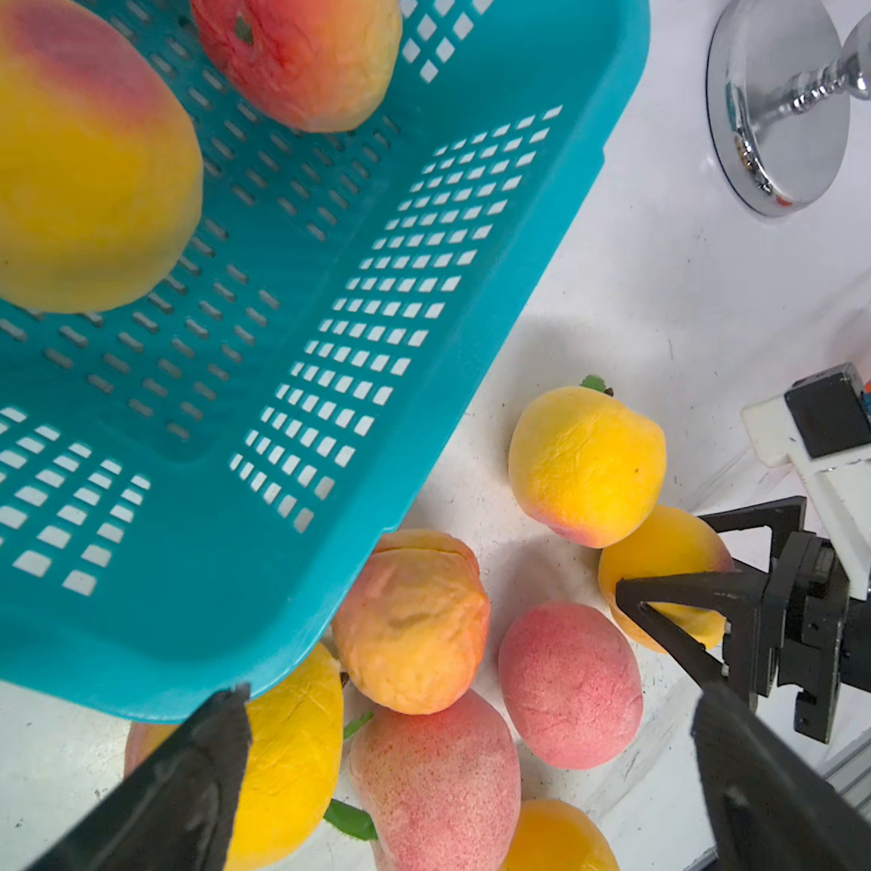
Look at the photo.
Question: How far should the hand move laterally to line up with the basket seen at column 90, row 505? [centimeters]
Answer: 11.1 cm to the left.

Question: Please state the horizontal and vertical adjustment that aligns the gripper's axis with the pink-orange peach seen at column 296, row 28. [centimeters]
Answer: 5.1 cm to the left, 11.9 cm up.

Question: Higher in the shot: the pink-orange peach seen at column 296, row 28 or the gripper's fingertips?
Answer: The pink-orange peach seen at column 296, row 28.

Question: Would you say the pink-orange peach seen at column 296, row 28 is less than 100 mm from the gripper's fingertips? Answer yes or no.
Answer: No.

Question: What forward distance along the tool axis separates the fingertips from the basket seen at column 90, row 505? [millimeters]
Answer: 63 mm.

